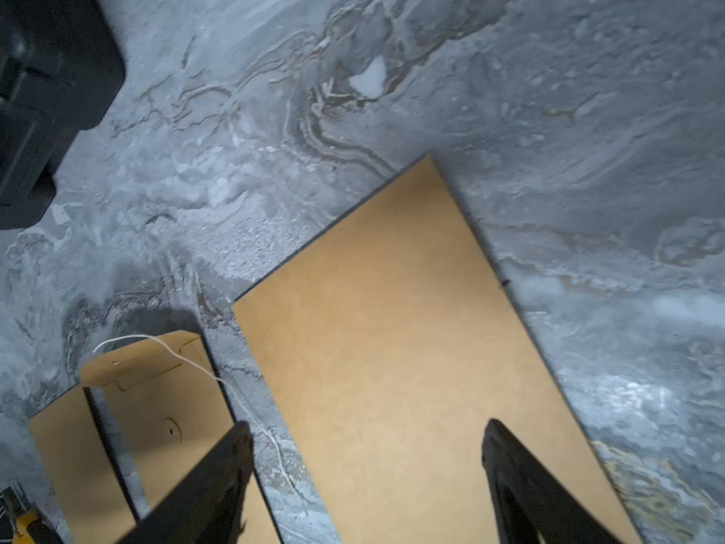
distance camera to the spot at <266, 230>: 21.1 centimetres
distance from camera to the spot at <509, 103>: 13.8 centimetres
nearer the camera, the spot at <528, 415> or the spot at <189, 299>: The spot at <528, 415>
